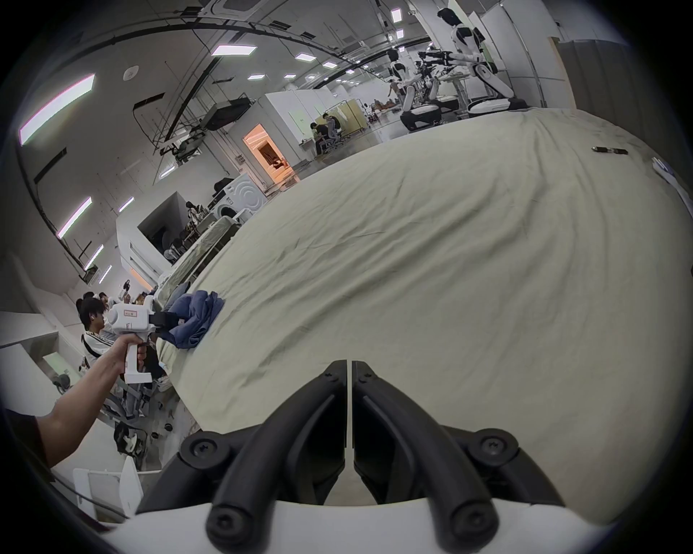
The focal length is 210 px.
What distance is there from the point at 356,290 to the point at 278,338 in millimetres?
123

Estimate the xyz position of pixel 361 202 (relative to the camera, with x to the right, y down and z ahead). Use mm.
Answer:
(33, -163, 423)

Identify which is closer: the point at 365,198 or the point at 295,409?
the point at 295,409

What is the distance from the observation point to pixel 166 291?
128.5 centimetres

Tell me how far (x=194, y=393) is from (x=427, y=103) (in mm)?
4392

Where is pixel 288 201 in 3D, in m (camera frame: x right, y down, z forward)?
(-0.264, -0.345, 0.868)

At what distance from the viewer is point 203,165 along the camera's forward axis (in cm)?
559.4

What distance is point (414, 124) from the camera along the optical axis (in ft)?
9.105

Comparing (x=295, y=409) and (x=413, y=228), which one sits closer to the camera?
(x=295, y=409)

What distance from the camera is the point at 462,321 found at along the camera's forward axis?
0.504 ft

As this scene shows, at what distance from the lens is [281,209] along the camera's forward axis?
818 mm

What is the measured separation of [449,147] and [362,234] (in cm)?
39.2

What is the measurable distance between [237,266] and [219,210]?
2.595 metres

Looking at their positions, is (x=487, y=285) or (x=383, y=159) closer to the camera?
(x=487, y=285)

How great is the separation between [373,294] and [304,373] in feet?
0.372

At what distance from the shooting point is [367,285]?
0.239 metres

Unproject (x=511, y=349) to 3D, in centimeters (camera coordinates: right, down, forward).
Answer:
(12.4, 5.4, 11.6)

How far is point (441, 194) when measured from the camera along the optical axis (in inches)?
11.65

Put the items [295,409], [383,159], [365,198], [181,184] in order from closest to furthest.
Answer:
[295,409] → [365,198] → [383,159] → [181,184]

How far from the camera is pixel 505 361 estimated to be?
0.113 m

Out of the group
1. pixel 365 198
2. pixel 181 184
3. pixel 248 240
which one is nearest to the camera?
pixel 365 198

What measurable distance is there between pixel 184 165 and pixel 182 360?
8.167 meters

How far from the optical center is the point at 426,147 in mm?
508
